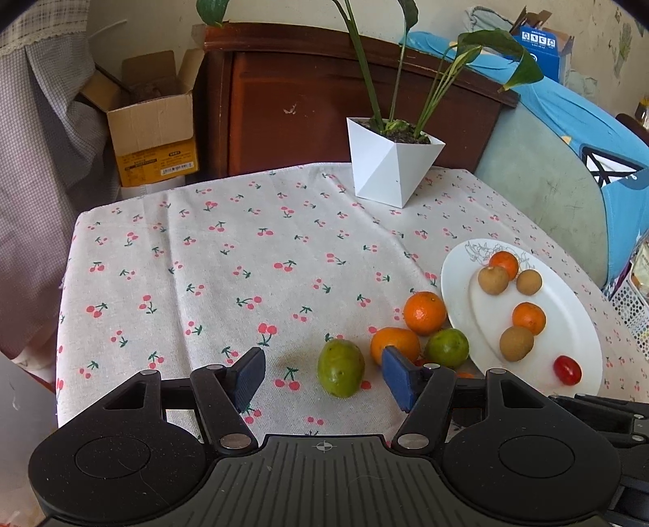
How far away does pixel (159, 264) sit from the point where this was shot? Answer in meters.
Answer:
0.210 m
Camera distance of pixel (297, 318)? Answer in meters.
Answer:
0.205 m
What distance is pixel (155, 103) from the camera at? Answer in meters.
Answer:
0.303 m
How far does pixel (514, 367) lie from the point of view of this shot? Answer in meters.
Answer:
0.197 m
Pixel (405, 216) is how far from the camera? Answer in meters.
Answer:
0.321 m
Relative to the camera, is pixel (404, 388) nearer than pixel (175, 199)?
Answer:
Yes
